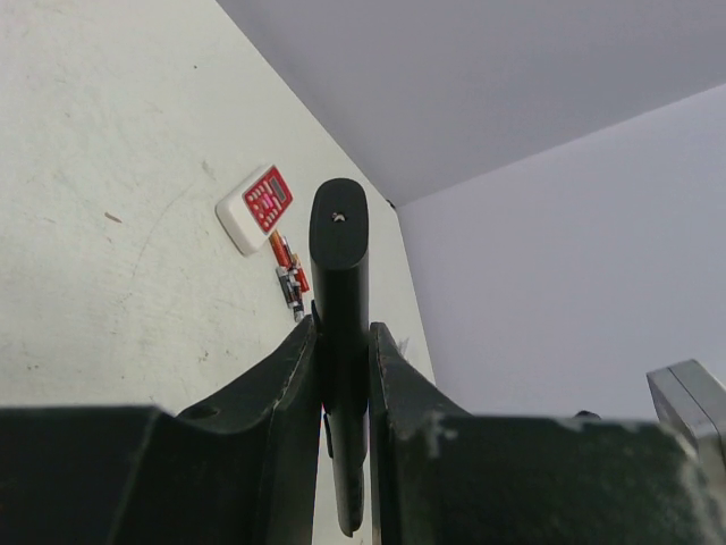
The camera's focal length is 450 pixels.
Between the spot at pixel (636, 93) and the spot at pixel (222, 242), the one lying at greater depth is the spot at pixel (636, 93).
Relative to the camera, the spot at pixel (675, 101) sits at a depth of 87.0 centimeters.
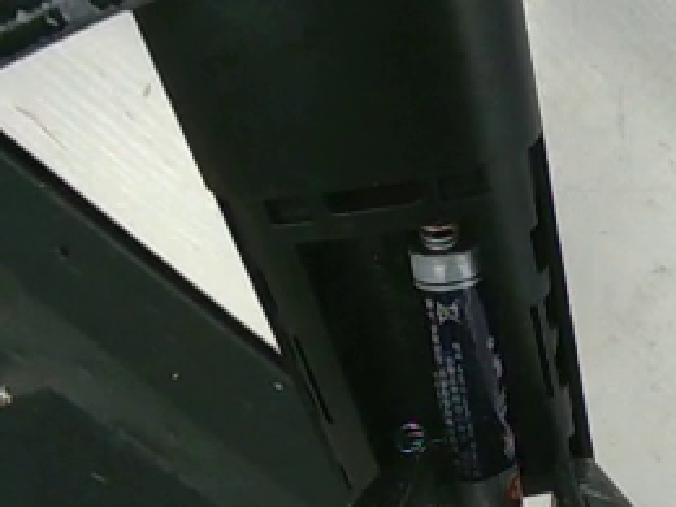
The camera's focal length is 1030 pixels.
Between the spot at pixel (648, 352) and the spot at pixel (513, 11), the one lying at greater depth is the spot at pixel (648, 352).
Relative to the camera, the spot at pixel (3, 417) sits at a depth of 37.0 centimeters.
